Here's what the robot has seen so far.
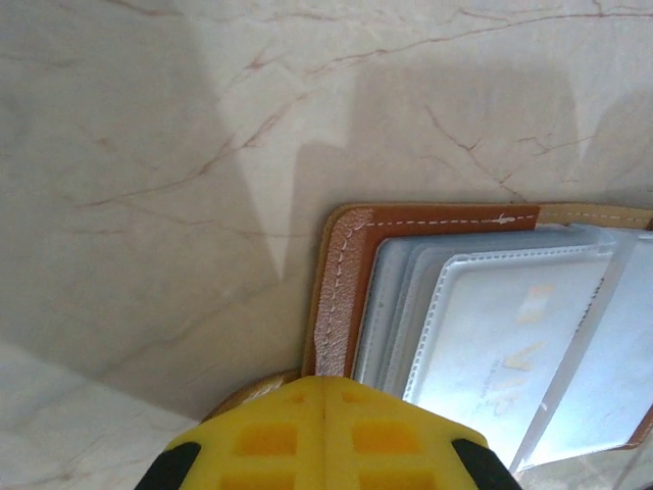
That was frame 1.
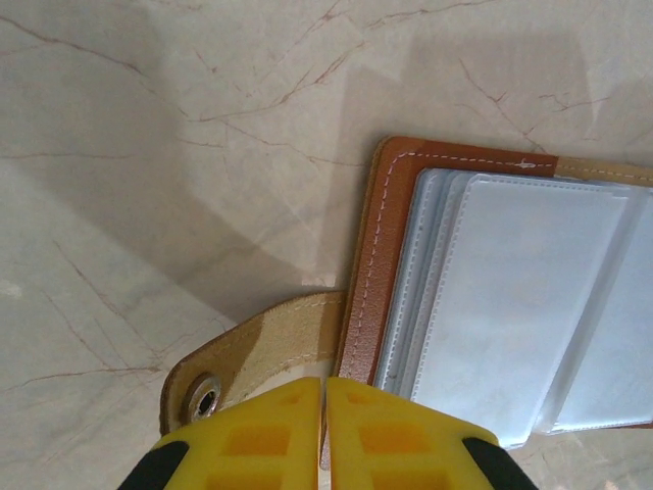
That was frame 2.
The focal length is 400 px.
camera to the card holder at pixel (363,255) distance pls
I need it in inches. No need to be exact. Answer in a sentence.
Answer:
It's 4 inches away.
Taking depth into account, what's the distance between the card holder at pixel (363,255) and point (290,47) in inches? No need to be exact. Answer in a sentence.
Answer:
My estimate is 2 inches.
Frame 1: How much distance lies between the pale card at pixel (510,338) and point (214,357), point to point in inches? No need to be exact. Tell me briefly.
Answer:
Approximately 3 inches.
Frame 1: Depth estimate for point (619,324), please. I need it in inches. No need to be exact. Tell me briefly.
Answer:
Somewhere near 5 inches.
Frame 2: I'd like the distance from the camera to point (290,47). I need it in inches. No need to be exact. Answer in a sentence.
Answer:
It's 3 inches away.
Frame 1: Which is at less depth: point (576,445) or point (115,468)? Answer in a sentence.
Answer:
The nearer one is point (115,468).
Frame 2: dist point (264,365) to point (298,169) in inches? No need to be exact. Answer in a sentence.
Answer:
They're about 2 inches apart.
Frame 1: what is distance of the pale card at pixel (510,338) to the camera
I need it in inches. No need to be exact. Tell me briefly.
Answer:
Roughly 4 inches from the viewpoint.
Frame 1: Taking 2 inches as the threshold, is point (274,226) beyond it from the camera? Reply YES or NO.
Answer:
YES
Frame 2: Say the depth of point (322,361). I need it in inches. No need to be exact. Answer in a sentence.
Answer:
That's 4 inches.
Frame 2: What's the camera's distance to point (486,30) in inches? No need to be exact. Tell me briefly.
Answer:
4 inches from the camera.
